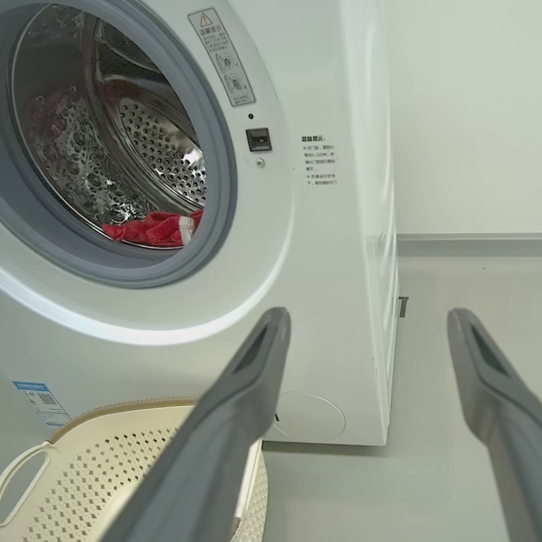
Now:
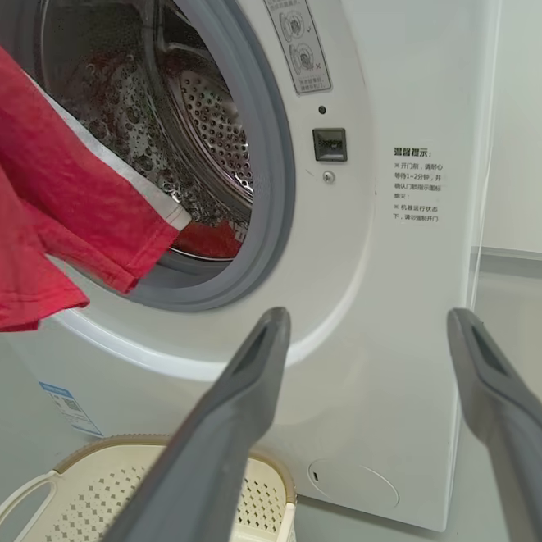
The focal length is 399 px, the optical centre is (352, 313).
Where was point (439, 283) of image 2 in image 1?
[346, 230]
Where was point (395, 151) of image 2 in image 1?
[302, 138]
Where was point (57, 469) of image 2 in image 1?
[49, 440]
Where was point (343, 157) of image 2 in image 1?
[268, 148]
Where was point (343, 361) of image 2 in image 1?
[286, 305]
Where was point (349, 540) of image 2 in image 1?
[312, 471]
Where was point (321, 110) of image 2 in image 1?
[250, 116]
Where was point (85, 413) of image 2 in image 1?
[61, 405]
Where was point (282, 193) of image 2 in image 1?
[227, 178]
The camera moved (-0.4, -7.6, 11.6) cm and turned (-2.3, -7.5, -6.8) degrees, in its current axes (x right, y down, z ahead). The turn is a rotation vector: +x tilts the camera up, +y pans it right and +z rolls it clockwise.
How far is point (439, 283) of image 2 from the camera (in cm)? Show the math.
In image 1: (346, 230)
Lens distortion: small
Corrected for the turn = (346, 230) rotated by (2.3, 7.5, 6.8) degrees = (410, 215)
Shift in y = 215 - 283 = -68 px
Pixels from centre = 215 - 313 = -98 px
Depth = (focal length × move down - pixels from centre × move ahead) / shift = (399 × (-7.6) - (-98) × 11.6) / (-68) = (-3032.4 - (-1136.8)) / (-68) = -1895.6 / (-68) = 27.9 cm
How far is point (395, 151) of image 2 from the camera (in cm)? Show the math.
In image 1: (302, 138)
Lens distortion: small
Corrected for the turn = (302, 138) rotated by (2.3, 7.5, 6.8) degrees = (376, 118)
Shift in y = 118 - 151 = -33 px
Pixels from centre = 118 - 313 = -195 px
Depth = (focal length × move down - pixels from centre × move ahead) / shift = (399 × (-7.6) - (-195) × 11.6) / (-33) = (-3032.4 - (-2262)) / (-33) = -770.4 / (-33) = 23.3 cm
